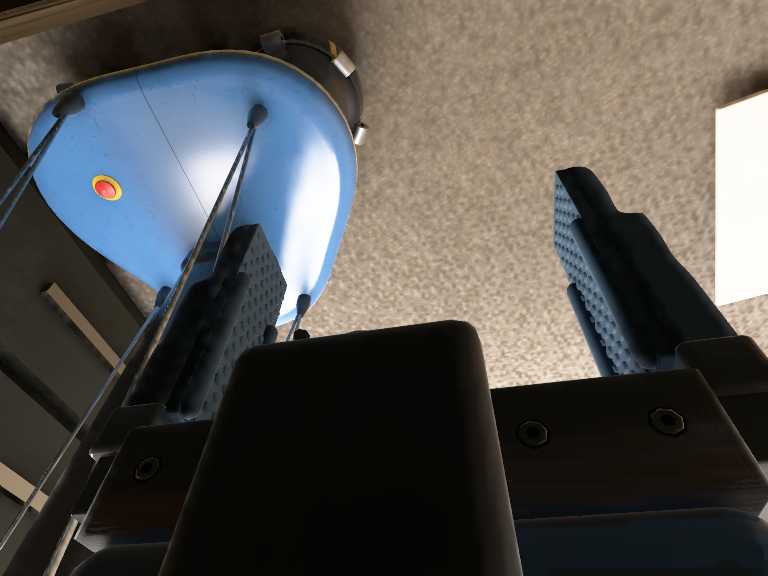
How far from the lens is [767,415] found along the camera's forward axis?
0.071 m

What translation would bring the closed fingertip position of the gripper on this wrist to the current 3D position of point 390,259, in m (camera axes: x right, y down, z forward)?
(0.009, -0.056, 1.059)

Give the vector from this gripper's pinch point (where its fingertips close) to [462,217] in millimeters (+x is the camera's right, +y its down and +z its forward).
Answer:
(183, -153, 971)

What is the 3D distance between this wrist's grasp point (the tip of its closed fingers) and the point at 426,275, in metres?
1.094

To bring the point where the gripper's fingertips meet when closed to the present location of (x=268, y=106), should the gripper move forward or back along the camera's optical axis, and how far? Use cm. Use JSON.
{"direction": "forward", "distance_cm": 54.6}

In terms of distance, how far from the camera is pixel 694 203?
108.6cm

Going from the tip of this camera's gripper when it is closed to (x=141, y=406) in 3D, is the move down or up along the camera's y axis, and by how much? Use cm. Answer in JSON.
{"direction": "down", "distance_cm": 4.4}

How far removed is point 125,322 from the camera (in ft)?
4.064

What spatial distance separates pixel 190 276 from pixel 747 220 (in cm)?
117.6

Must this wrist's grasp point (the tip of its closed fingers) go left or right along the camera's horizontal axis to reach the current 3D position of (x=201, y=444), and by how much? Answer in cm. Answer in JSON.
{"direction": "left", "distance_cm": 3.8}

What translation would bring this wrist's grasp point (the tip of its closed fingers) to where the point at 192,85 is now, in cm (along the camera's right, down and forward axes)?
(-29.1, -28.1, 53.0)

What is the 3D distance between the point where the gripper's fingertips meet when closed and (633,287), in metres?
0.077

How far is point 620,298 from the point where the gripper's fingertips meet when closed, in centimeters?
7.6

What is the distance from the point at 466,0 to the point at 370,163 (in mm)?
363

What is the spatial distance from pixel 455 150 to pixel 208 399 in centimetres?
98.7

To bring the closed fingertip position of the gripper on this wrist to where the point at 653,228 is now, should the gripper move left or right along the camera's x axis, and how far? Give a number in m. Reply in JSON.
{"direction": "right", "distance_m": 0.056}

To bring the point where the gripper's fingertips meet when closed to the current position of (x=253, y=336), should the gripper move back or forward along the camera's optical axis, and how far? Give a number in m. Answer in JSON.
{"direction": "back", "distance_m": 0.018}

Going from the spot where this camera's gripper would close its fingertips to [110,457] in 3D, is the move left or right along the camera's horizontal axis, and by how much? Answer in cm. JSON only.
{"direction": "left", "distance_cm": 6.2}

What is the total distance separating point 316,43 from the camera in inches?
30.25

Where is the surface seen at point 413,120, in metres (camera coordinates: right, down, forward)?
(0.062, -0.353, 0.981)
